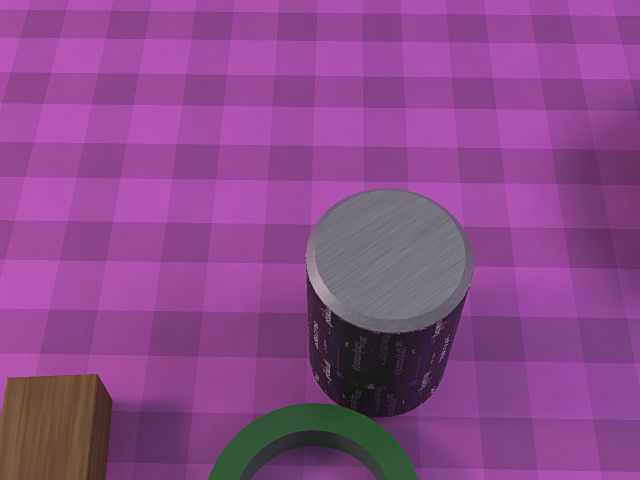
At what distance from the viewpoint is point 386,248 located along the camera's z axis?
0.378 metres

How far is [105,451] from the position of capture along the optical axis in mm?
437

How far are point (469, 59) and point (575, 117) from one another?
82 millimetres

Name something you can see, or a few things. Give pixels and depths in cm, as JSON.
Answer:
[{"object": "can", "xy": [384, 299], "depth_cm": 36.4}]

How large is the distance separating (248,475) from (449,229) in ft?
0.522

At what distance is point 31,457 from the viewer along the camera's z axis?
40.4cm

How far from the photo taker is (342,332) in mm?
376

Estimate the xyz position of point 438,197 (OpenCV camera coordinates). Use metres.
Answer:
(0.072, -0.026, 0.525)

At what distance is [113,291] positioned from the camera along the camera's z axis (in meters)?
0.492

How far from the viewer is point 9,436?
0.410m

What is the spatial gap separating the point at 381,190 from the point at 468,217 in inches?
5.42

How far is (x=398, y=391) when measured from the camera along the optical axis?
0.418 meters

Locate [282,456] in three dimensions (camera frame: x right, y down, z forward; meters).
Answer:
(-0.019, 0.111, 0.441)

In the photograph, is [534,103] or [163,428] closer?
[163,428]

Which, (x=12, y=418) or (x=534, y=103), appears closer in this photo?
(x=12, y=418)

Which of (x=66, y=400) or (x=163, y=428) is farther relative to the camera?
(x=163, y=428)

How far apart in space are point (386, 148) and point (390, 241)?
176mm

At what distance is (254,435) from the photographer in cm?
42.2
